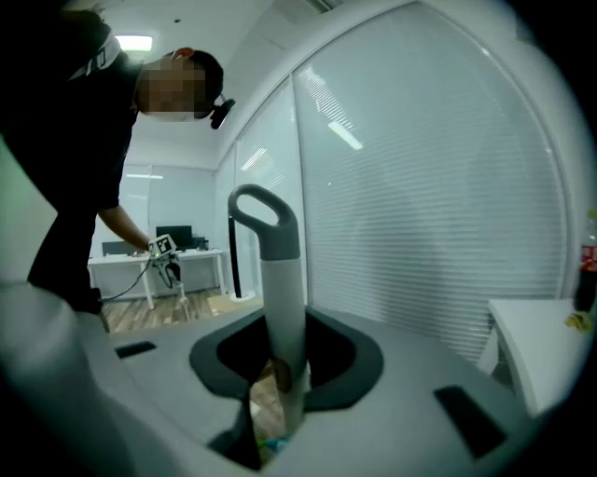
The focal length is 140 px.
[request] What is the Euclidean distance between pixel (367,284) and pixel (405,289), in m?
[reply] around 0.159 m
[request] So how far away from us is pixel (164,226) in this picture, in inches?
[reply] around 71.9 in
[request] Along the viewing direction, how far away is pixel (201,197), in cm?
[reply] around 231.0 cm
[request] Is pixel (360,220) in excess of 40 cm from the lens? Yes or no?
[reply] yes
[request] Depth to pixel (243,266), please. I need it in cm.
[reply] around 149.6 cm
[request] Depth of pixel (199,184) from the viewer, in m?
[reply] around 2.260 m
